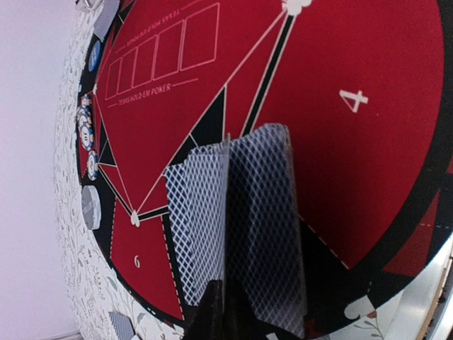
jaw tip to the blue disc @ x=95, y=56 distance ... 13.8 in.
